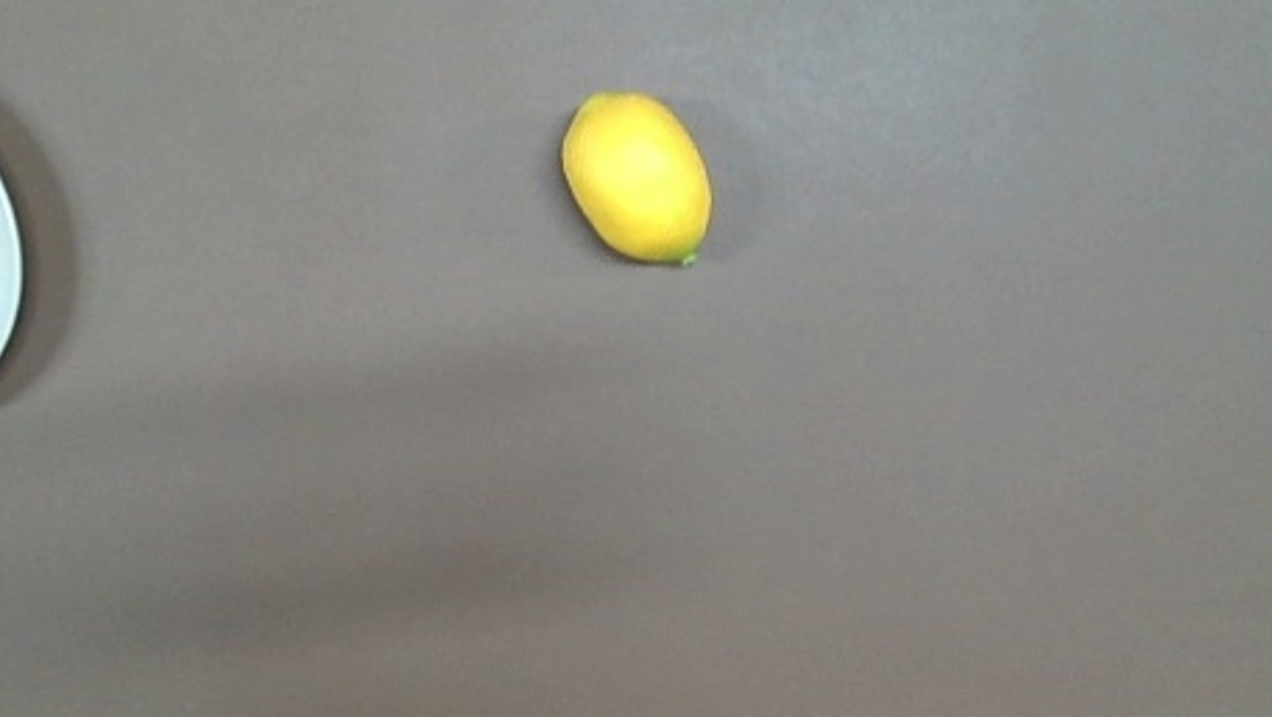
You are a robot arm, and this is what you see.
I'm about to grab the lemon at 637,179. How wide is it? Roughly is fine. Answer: 7 cm.
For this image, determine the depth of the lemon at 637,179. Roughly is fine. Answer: 51 cm.
